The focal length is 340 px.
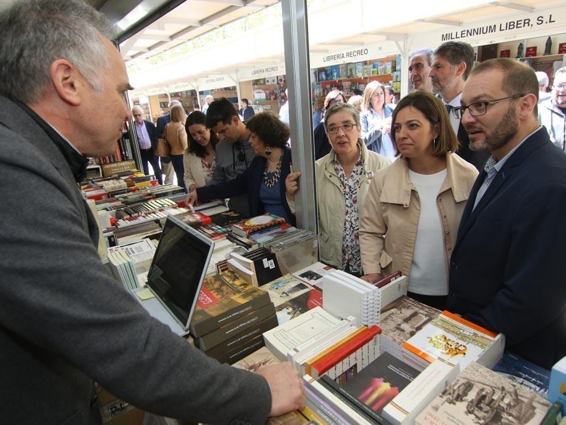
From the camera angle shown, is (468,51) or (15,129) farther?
(468,51)

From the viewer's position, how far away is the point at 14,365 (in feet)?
2.36

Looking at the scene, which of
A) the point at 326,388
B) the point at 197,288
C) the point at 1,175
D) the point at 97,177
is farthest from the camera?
the point at 97,177

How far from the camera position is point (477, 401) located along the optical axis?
844 mm

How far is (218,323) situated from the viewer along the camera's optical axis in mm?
1252

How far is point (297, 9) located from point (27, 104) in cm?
154

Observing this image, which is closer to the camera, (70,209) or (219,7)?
(70,209)

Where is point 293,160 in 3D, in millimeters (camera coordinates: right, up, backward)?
(67, 336, -2212)

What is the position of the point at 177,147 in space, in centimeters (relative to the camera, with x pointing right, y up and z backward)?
(-196, 122, -650)

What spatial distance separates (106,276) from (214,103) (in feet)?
8.32

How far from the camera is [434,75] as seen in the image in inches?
109

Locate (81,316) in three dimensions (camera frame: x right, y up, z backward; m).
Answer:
(-0.36, -0.19, -0.63)

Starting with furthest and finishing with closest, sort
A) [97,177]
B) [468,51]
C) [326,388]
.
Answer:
[97,177] → [468,51] → [326,388]

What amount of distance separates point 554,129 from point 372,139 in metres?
2.66

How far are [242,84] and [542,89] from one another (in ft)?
25.9

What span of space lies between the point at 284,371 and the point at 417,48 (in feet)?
19.1

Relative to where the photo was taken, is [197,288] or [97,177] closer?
[197,288]

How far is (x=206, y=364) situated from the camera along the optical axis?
0.78 m

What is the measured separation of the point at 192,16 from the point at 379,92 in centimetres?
258

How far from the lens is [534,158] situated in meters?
1.25

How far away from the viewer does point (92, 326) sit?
2.10 feet

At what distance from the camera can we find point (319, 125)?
10.8ft

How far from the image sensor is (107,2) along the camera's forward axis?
3365 millimetres
